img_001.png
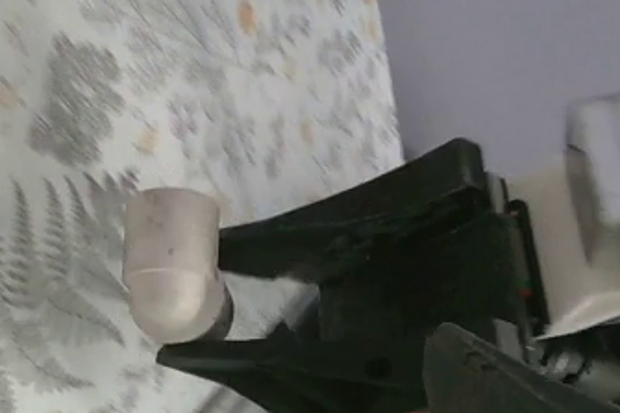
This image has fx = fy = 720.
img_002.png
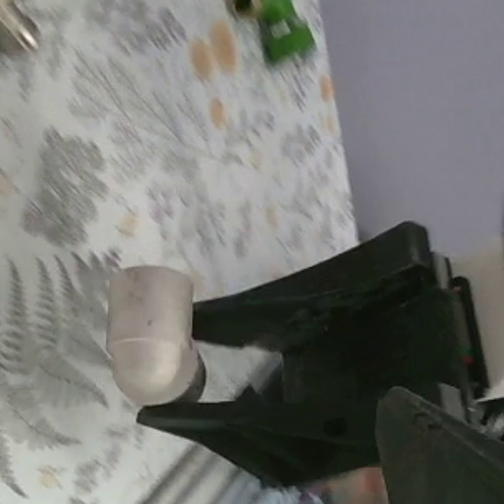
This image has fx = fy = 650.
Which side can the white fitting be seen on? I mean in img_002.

Left

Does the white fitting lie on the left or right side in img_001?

Left

